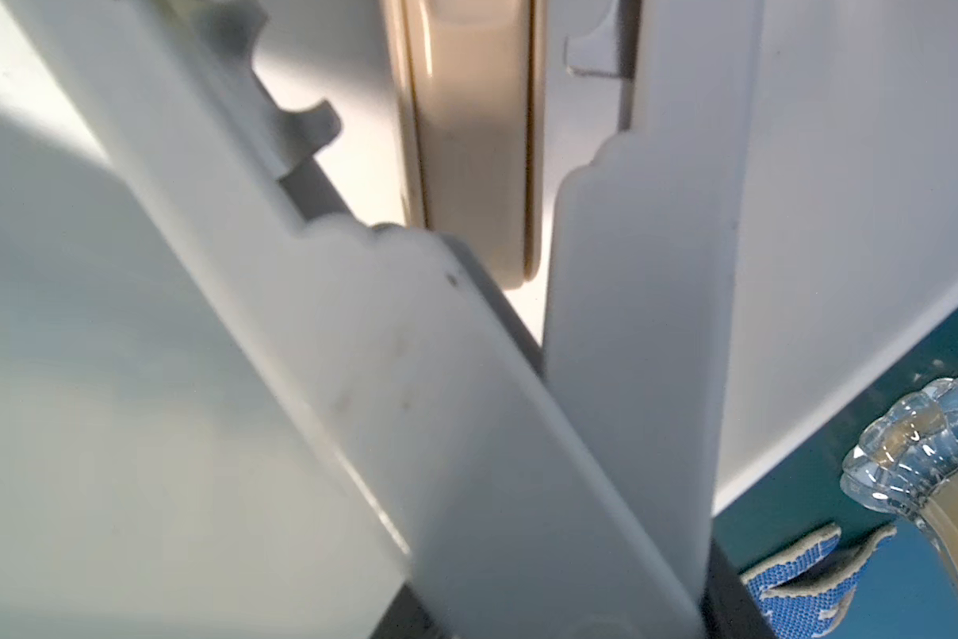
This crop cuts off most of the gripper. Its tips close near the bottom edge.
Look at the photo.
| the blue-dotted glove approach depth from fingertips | 0.180 m |
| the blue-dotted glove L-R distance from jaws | 0.171 m to the right |
